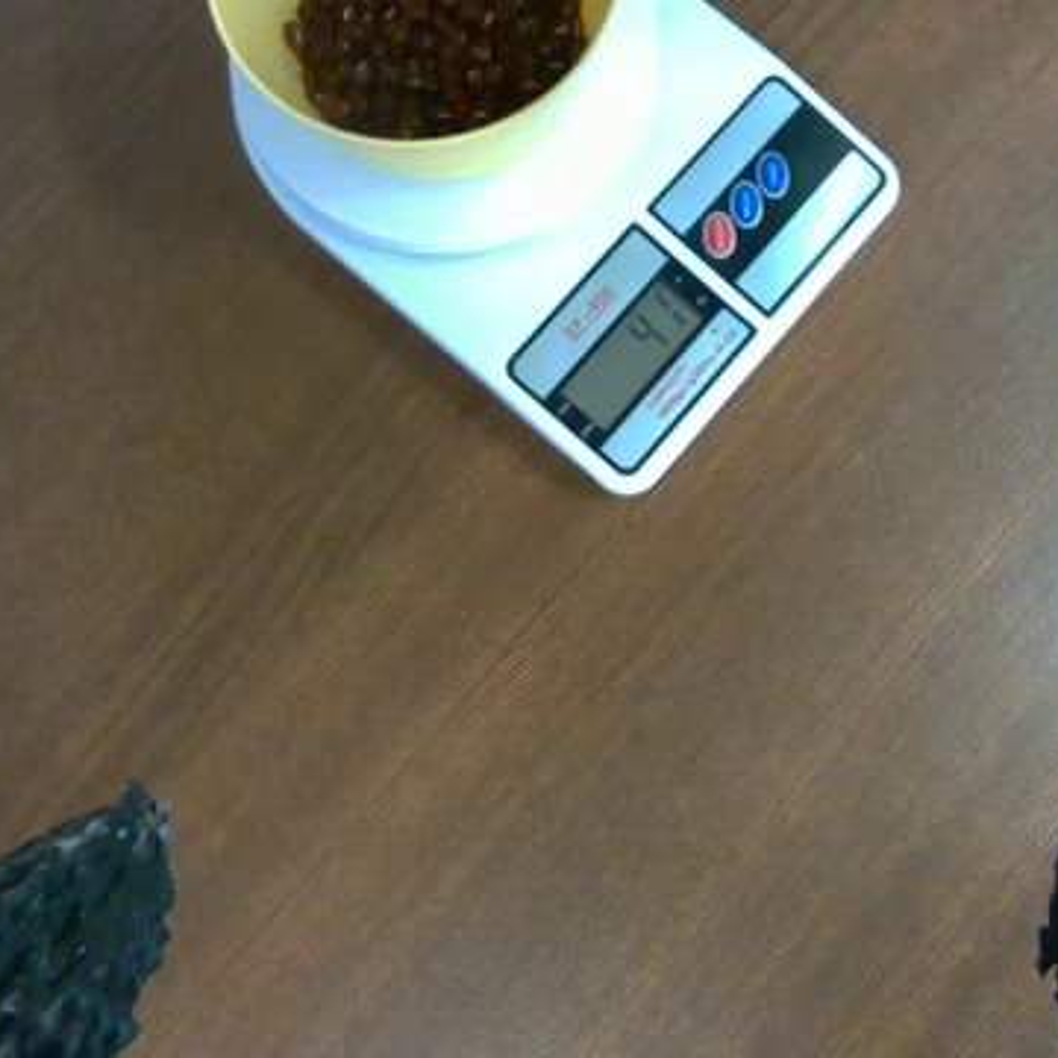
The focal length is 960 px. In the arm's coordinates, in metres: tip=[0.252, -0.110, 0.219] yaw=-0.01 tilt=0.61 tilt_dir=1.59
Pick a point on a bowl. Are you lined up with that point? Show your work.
Bowl: at (465, 157)
Spot straight below the gripper: (634, 734)
Error right in the image ~ -0.050 m
Error up in the image ~ 0.167 m
Image right, in the arm's axes = (cos(yaw), sin(yaw)) = (cos(-0.01), sin(-0.01)) = (1.000, -0.010)
Image up, in the arm's axes = (-sin(yaw), cos(yaw)) = (0.010, 1.000)
Move = error right * image right + error up * image up = -0.050 * (1.000, -0.010) + 0.167 * (0.010, 1.000) = (-0.048, 0.168) m
Target = tip + move = (0.252, -0.110) + (-0.048, 0.168) = (0.204, 0.058) m
Distance to move = sqrt((-0.048)**2 + 0.168**2) = 0.175 m
Lined up (within 0.02 m)? 0.175 >= 0.02, so no
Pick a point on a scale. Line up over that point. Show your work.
Scale: at (609, 274)
Spot straight below the gripper: (634, 734)
Error right in the image ~ -0.010 m
Error up in the image ~ 0.152 m
Image right, in the arm's axes = (cos(yaw), sin(yaw)) = (cos(-0.01), sin(-0.01)) = (1.000, -0.010)
Image up, in the arm's axes = (-sin(yaw), cos(yaw)) = (0.010, 1.000)
Move = error right * image right + error up * image up = -0.010 * (1.000, -0.010) + 0.152 * (0.010, 1.000) = (-0.008, 0.152) m
Target = tip + move = (0.252, -0.110) + (-0.008, 0.152) = (0.244, 0.042) m
Distance to move = sqrt((-0.008)**2 + 0.152**2) = 0.152 m
Lined up to begin with (within 0.02 m)? 0.152 >= 0.02, so no
